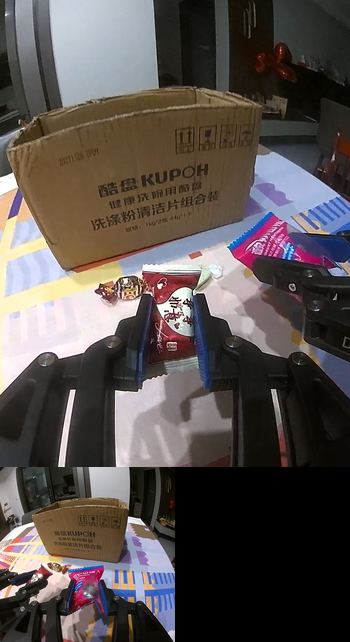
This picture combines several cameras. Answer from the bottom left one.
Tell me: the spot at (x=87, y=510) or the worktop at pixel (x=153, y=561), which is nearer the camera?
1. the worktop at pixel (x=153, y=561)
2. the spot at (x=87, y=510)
2
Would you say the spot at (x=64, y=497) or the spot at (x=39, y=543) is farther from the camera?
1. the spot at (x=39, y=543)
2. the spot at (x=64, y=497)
2
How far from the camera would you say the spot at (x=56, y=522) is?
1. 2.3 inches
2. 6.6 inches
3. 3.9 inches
2
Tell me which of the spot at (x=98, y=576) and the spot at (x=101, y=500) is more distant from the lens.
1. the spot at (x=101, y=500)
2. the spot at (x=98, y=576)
1
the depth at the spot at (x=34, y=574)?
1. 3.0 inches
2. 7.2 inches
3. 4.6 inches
3
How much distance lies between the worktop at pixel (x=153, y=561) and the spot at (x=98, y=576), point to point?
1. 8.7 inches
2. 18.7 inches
1
